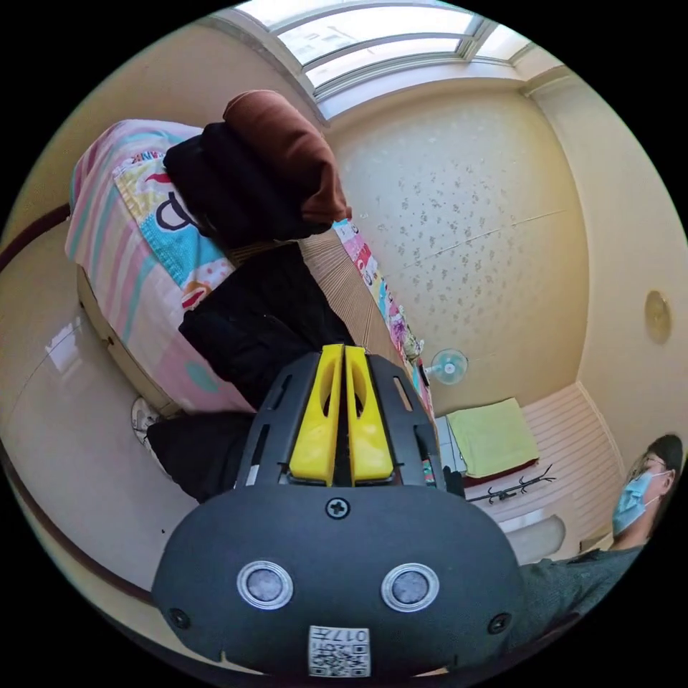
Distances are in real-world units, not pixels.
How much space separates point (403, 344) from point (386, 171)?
4.958 ft

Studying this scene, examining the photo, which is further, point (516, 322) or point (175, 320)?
point (516, 322)

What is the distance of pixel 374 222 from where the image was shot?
1.576m

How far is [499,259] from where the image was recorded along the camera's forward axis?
1.489m

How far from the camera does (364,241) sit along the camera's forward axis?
66.59 inches

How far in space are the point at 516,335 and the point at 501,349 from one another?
0.842 feet

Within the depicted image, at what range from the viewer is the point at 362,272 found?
122.3 centimetres

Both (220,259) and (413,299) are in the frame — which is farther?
(413,299)

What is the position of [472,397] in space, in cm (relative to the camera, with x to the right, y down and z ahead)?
(179.4, 65.1, 247.7)

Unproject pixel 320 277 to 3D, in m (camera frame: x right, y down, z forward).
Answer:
(-0.082, -0.242, 0.636)

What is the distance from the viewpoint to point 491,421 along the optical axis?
2251 mm

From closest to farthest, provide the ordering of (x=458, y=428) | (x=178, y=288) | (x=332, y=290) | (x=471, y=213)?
(x=178, y=288) < (x=332, y=290) < (x=471, y=213) < (x=458, y=428)

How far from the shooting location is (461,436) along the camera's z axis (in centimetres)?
228.4

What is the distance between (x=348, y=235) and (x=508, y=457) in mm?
2994

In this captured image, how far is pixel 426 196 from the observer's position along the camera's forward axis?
1.344 meters

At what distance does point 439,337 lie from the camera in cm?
210.3

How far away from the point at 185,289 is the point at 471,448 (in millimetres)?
2934

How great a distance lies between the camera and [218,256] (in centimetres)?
27.2

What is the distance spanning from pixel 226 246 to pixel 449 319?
2.144m

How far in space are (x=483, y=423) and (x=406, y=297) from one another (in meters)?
2.026

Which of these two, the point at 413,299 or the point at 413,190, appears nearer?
the point at 413,190

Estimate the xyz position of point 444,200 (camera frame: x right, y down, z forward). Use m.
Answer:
(0.859, -1.307, 1.328)

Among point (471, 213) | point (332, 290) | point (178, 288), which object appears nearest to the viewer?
point (178, 288)
